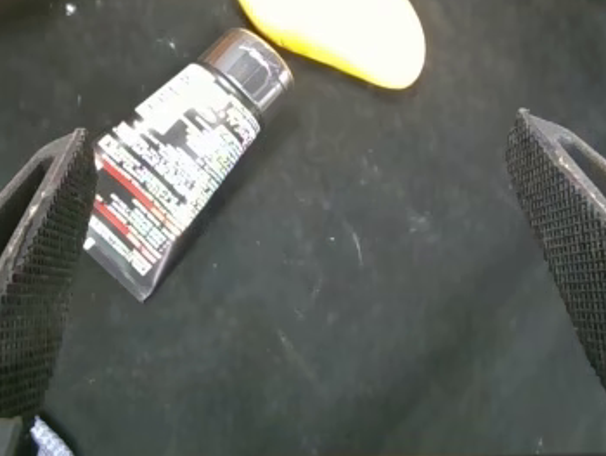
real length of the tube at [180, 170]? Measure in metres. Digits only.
0.130

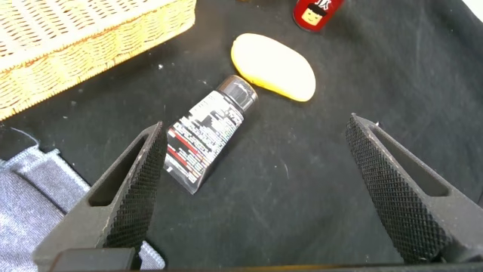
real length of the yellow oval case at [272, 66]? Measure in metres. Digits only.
0.116

